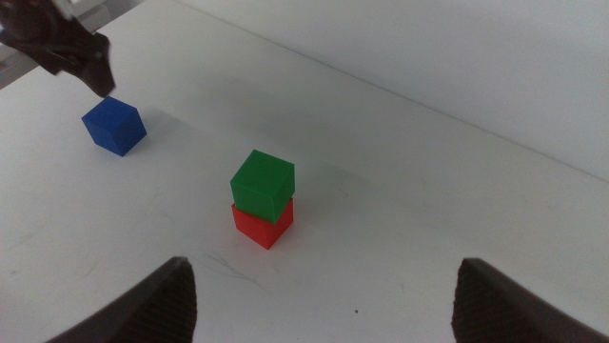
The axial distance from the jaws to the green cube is 30 cm.
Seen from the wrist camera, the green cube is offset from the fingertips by 5 cm left.
